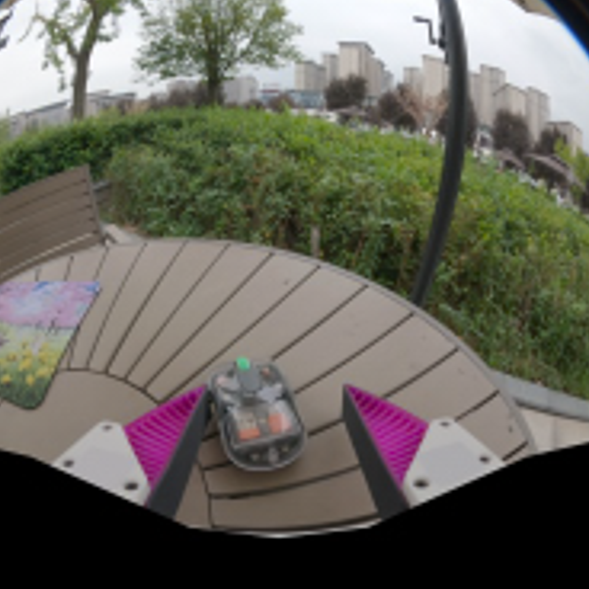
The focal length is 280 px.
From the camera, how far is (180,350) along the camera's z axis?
25.3 cm

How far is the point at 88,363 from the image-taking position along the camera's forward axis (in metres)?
0.217

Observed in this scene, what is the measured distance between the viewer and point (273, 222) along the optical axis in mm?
1740

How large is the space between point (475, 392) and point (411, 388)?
77 mm

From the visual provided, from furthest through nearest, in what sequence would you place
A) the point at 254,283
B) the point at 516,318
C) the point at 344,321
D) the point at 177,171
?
the point at 177,171 > the point at 516,318 > the point at 254,283 > the point at 344,321

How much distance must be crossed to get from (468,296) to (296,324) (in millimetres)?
1452

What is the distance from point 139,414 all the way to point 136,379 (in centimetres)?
3.8

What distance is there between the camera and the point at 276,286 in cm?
35.3

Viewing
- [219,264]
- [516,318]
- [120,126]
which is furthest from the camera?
[120,126]

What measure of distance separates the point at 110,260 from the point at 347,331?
37.1 centimetres

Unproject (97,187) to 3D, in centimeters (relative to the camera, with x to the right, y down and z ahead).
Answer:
(-222.1, -120.5, 241.9)

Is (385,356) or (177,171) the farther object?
(177,171)

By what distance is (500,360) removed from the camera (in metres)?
1.267

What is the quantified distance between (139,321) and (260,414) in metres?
0.188

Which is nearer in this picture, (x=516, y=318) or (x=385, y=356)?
(x=385, y=356)

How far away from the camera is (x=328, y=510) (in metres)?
0.145

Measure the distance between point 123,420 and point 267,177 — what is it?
175.2 cm

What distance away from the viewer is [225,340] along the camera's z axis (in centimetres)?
27.1

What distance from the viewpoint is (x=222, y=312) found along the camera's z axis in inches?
12.05

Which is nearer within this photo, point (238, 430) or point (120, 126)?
point (238, 430)

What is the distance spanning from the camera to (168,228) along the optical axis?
2095 millimetres

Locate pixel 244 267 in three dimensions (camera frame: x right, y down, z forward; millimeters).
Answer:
(-69, -38, 384)

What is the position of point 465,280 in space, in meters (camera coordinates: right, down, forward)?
(0.958, -0.071, 1.350)
